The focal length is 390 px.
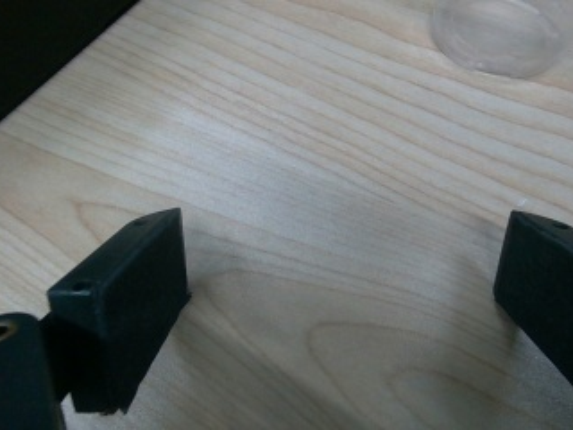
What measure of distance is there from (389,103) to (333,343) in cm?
8.0

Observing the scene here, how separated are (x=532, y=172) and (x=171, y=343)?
11.3 centimetres

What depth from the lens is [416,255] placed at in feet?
0.340

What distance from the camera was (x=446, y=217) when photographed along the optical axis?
108mm

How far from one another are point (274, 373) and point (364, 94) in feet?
0.303

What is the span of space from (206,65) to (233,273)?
0.079 m

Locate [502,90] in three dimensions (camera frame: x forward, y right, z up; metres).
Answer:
(0.130, 0.074, 0.043)

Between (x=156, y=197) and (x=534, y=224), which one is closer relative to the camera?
(x=534, y=224)

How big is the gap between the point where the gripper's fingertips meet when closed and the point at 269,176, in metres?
0.026

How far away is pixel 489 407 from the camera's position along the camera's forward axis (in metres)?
0.086

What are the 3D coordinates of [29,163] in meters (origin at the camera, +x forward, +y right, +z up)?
(0.123, -0.079, 0.016)

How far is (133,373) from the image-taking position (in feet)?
0.218

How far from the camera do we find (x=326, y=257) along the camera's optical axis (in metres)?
0.104

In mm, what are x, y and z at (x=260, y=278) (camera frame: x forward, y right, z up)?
(103, -7, -17)

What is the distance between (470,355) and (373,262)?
0.105 ft

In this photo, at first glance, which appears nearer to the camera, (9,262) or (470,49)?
(9,262)

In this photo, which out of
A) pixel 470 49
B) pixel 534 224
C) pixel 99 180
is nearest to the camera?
pixel 534 224

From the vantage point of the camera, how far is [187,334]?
97mm

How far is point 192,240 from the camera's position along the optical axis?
10.9cm

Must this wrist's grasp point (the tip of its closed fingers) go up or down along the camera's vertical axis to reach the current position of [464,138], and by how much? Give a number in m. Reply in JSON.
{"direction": "up", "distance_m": 0.031}

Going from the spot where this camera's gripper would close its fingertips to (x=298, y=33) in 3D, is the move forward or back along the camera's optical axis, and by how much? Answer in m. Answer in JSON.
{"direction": "forward", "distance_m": 0.035}

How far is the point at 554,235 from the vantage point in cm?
7.1

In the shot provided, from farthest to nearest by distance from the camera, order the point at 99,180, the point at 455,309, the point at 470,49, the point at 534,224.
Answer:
the point at 470,49 → the point at 99,180 → the point at 455,309 → the point at 534,224

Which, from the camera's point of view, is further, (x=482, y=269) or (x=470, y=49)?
(x=470, y=49)

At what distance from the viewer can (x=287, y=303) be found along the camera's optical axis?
0.099 m

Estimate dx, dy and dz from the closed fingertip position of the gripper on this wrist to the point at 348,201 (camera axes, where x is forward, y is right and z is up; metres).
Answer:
(0.000, 0.005, 0.010)

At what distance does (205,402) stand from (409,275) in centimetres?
5.9
